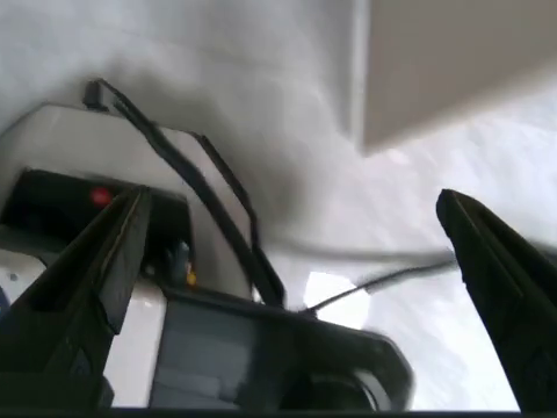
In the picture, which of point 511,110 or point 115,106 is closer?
point 115,106

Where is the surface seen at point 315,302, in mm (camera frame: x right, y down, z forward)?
(75, 195, 797)

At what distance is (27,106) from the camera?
0.771 meters

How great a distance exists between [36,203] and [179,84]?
36.7 cm

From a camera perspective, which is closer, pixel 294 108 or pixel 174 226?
pixel 174 226

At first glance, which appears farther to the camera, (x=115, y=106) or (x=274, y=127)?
(x=274, y=127)

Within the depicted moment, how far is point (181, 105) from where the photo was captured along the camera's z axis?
0.766m

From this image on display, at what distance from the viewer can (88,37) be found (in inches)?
29.89

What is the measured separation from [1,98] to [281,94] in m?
0.584

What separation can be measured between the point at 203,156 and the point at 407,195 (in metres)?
0.435

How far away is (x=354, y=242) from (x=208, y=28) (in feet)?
1.708

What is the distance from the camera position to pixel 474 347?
786 mm

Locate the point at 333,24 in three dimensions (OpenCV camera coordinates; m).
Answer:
(0.107, -0.361, 0.746)

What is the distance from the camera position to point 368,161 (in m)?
0.767

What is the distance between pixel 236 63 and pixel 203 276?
445 millimetres

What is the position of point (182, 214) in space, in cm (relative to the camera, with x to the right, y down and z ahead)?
(-13.6, 0.7, 53.6)

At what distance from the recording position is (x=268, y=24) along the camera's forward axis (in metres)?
0.749

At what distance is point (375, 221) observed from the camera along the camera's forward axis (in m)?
0.774

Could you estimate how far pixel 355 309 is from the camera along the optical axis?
793mm

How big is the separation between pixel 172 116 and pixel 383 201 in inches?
18.14

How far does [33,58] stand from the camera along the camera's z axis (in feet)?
2.505
